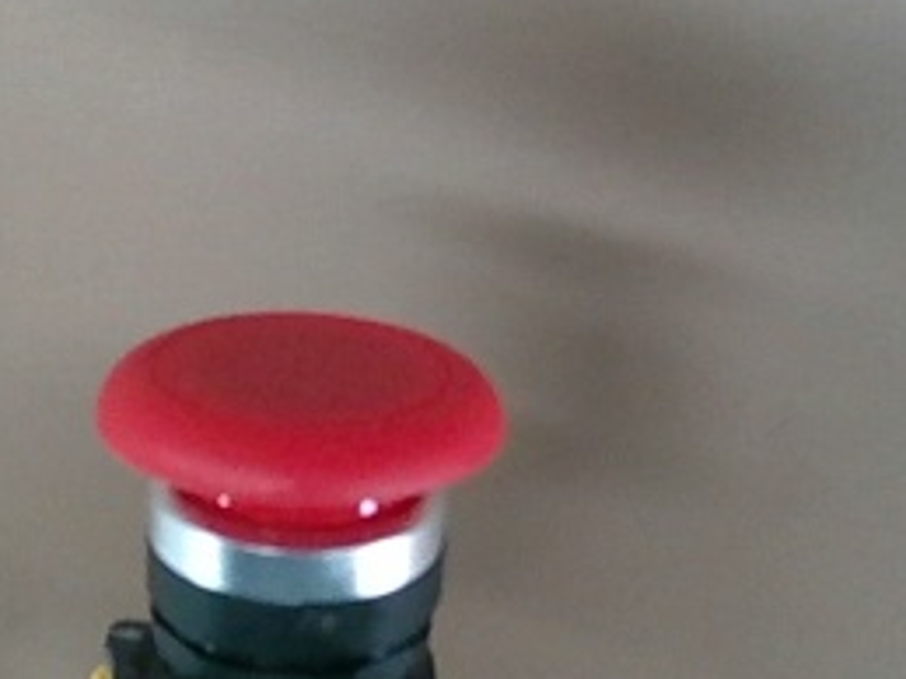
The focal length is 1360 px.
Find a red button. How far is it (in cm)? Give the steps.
Location: (295, 428)
Endpoints: (99, 428), (501, 428)
Size in the image = 501 - 99 = 402 px
Physical size ≈ 4.1 cm
Depth = focal length · physical size / size in the image = 1360 · 4.1 / 402 = 13.9 cm
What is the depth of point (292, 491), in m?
0.126
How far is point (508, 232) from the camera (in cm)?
26.4
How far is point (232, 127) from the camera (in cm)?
26.9
